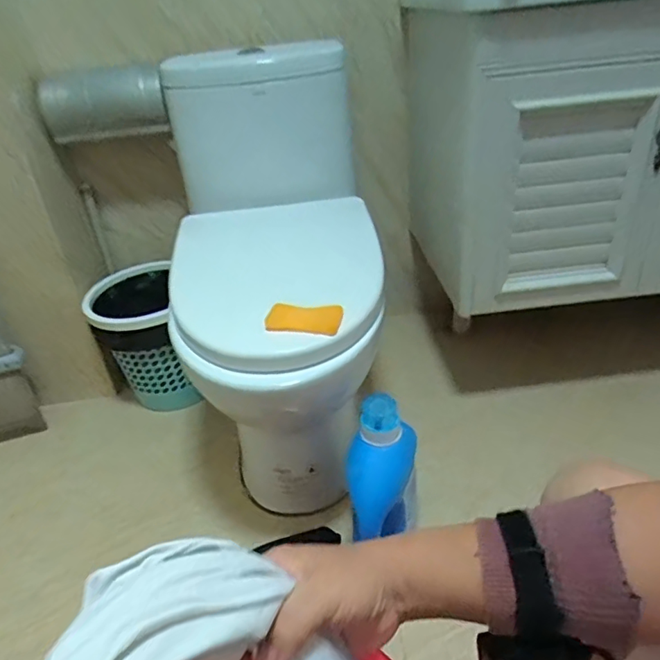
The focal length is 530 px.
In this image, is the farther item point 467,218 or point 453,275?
point 453,275

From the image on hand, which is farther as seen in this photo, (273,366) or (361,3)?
(361,3)

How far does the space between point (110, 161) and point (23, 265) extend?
0.299 meters

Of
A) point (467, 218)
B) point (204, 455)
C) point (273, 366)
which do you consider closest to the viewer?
point (273, 366)

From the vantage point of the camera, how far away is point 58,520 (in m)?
1.015

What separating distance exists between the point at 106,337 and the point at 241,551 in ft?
2.913

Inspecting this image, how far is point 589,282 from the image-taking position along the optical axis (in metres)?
0.962

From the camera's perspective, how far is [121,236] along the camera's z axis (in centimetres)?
126.8

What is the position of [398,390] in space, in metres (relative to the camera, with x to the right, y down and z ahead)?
(0.153, 0.136, 1.190)

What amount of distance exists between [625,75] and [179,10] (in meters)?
0.812

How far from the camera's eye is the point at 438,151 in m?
1.031

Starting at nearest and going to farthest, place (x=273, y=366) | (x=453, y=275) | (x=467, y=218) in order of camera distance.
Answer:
(x=273, y=366) < (x=467, y=218) < (x=453, y=275)

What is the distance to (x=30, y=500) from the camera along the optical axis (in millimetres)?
1050

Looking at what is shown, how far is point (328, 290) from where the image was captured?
3.327ft

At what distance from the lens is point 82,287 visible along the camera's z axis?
112.7cm

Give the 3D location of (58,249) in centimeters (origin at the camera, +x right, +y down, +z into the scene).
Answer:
(-54.0, -15.9, 105.8)

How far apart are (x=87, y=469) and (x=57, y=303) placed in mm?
350

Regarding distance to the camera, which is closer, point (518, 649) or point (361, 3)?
point (518, 649)

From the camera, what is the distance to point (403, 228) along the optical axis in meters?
1.310

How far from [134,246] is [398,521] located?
906 millimetres

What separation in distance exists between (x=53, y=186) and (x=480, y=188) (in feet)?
2.672

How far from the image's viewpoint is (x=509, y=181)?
0.863 meters

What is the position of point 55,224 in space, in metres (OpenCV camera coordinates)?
(-0.540, -0.207, 1.049)
